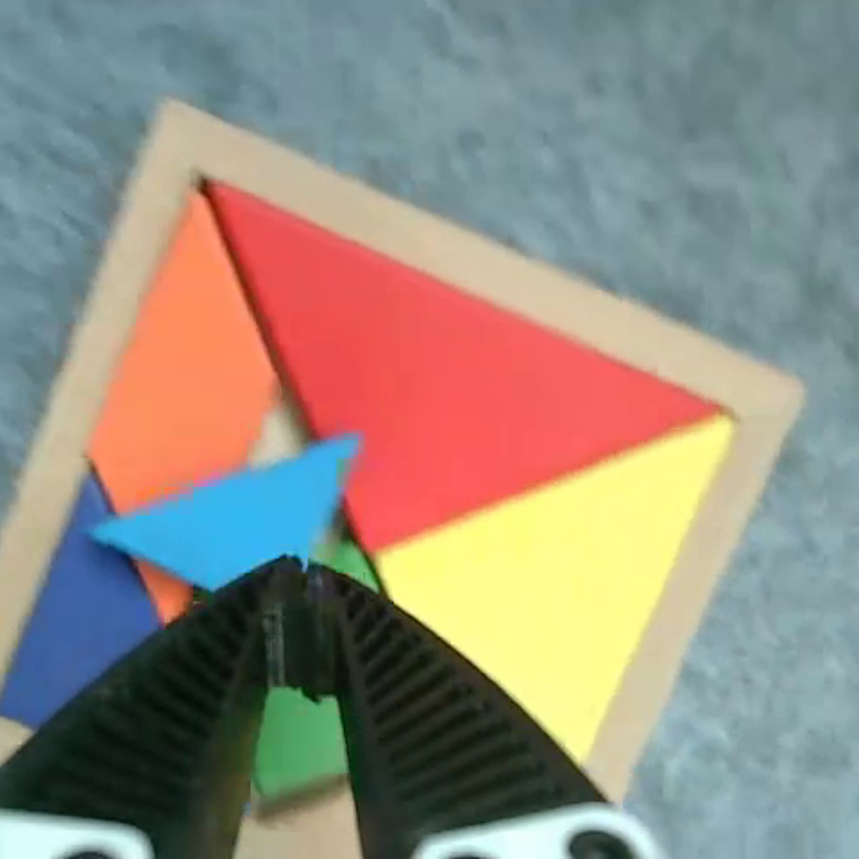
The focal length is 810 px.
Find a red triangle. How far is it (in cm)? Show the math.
Location: (473, 403)
Endpoints: (358, 533), (466, 293)
Apparent span = √((466 - 358)² + (533 - 293)²) = 263 px
Real span ≈ 4.6 cm
Distance = focal length · real span / apparent span = 810 · 4.6 / 263 = 14.2 cm
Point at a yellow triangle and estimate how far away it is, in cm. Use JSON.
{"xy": [541, 586], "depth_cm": 14.5}
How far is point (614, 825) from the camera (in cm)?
7.5
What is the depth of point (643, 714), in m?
0.149
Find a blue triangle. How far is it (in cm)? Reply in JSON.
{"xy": [212, 532], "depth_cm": 14.2}
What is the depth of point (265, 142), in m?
0.139
